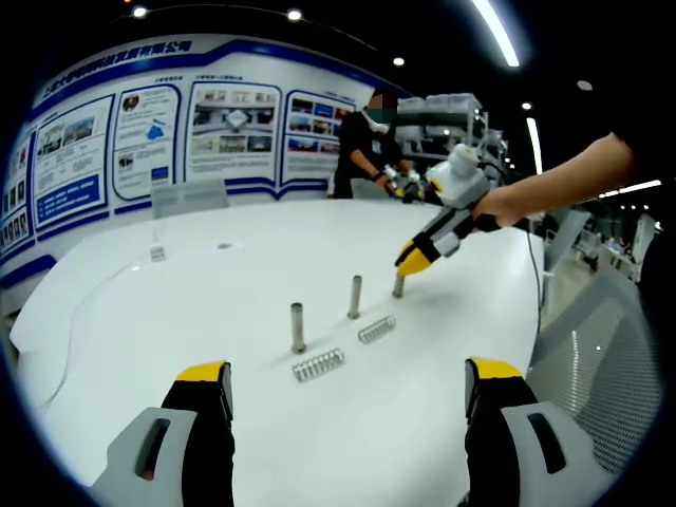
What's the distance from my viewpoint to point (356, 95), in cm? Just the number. 233.1
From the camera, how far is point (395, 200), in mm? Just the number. 1641
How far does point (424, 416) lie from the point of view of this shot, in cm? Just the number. 15.1
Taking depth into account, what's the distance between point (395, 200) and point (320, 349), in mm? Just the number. 1570
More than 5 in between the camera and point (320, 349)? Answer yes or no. Yes.
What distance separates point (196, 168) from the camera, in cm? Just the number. 161.4
